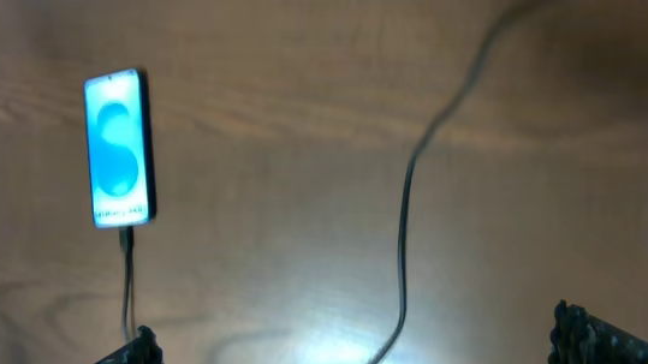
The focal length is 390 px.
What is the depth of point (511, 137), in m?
0.316
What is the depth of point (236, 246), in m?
0.377
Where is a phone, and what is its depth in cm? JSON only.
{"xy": [120, 156], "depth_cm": 40.2}
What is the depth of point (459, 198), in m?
0.326
